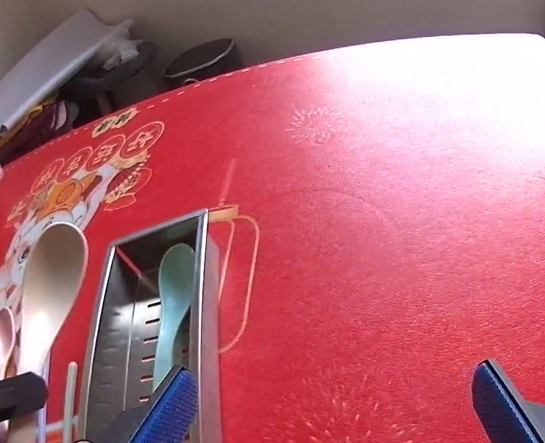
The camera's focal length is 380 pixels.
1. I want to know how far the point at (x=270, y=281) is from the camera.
The depth is 276 millimeters.
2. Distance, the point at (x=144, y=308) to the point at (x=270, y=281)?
approx 110 millimeters
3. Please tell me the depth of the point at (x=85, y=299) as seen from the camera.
About 335 millimeters.
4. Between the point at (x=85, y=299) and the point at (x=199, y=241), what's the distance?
About 159 millimeters, straight-line.
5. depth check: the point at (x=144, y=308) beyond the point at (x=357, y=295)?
Yes.
